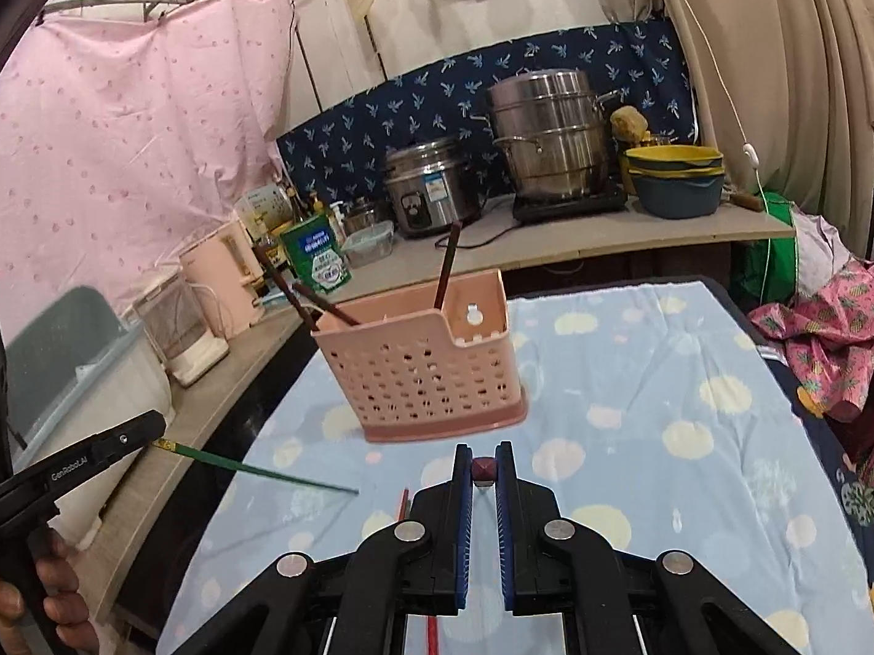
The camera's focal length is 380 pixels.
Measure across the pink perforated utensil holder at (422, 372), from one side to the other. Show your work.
Physical span ≈ 16.0 cm
Edge pixels: (403, 287), (434, 438)
Apparent span = √((434 − 403)² + (438 − 287)²) = 154 px
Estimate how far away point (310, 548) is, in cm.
30.9
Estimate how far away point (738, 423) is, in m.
0.30
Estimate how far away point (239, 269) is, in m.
0.73
